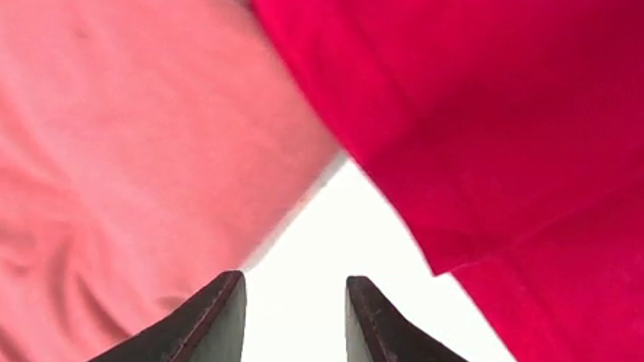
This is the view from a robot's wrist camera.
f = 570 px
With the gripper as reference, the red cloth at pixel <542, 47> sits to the right.
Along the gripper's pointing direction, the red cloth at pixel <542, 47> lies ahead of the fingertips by 6.3 cm.
